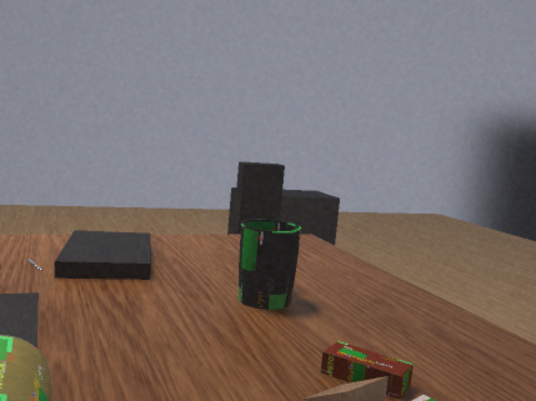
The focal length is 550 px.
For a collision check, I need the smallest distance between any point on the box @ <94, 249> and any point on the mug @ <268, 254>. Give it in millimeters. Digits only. 135
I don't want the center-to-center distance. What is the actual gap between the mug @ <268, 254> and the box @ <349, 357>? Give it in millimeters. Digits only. 157
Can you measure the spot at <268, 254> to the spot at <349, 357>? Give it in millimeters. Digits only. 205
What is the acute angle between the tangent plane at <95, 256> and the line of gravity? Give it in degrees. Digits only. 89
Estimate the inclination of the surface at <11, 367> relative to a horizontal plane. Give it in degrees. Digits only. 21
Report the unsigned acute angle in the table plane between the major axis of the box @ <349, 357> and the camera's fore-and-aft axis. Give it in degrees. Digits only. 58
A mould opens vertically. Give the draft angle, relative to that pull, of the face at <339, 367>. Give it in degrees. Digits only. 0
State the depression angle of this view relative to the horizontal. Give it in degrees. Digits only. 8
